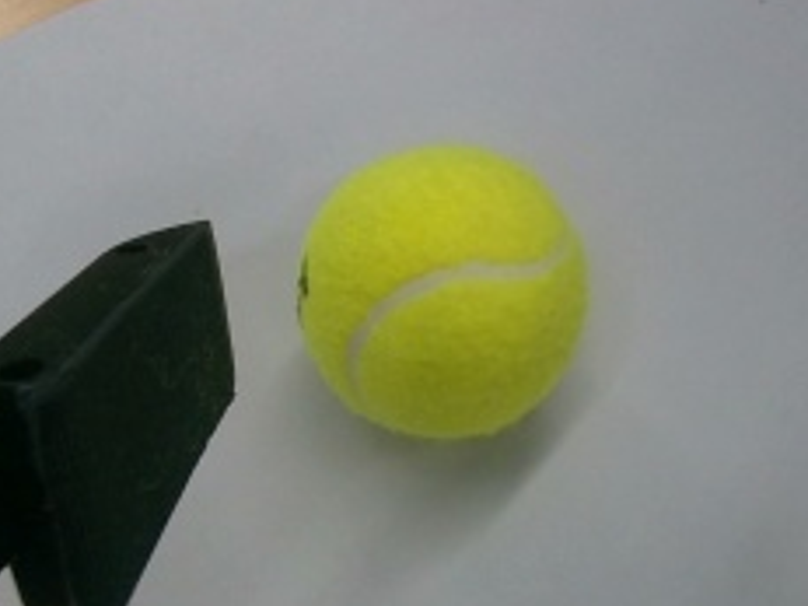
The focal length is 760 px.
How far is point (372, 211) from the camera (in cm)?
15.1
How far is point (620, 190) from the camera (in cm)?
24.8
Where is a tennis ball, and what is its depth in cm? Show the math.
Position in the image: (445, 257)
Endpoints: (442, 148), (442, 436)
Apparent span = 436 - 148 = 288 px
True span ≈ 6.0 cm
Distance = focal length · true span / apparent span = 760 · 6.0 / 288 = 15.8 cm
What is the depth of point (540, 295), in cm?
15.3
